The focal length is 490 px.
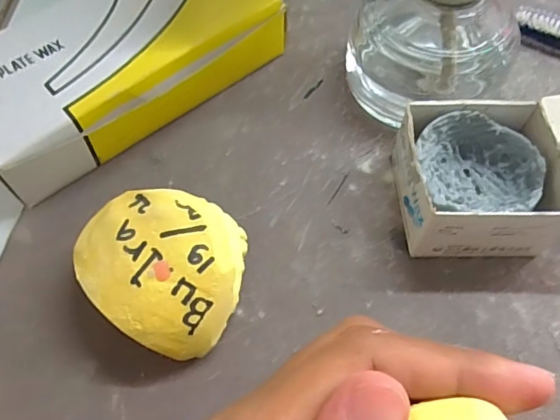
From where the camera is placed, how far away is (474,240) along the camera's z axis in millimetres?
188

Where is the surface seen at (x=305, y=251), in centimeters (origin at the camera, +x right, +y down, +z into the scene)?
(1.1, 1.7, 20.6)

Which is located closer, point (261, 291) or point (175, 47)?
point (261, 291)

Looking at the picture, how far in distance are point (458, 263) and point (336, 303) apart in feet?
0.178

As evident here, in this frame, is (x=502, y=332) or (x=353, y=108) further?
(x=353, y=108)

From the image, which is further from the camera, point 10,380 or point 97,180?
point 97,180

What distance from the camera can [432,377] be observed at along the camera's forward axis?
114mm

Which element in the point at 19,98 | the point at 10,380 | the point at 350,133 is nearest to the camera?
the point at 10,380

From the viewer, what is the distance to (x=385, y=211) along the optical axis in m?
0.216

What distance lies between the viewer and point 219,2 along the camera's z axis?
0.234 m

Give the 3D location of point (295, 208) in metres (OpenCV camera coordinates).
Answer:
(0.007, -0.001, 0.216)

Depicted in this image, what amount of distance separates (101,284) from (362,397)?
4.09 inches

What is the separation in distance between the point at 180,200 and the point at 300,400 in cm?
9.1

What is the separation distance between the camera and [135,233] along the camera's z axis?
17.3 centimetres

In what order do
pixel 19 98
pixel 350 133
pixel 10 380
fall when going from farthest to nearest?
pixel 350 133 → pixel 19 98 → pixel 10 380

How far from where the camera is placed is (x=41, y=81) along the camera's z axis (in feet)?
0.699

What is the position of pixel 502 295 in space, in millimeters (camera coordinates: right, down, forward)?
(88, 34, 197)

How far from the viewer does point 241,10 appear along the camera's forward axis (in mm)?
230

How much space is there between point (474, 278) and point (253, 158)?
0.109m

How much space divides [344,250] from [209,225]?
62 millimetres

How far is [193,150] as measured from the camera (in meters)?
0.233

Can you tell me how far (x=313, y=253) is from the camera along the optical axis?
20.6 cm

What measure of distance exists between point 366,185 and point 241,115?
71 millimetres
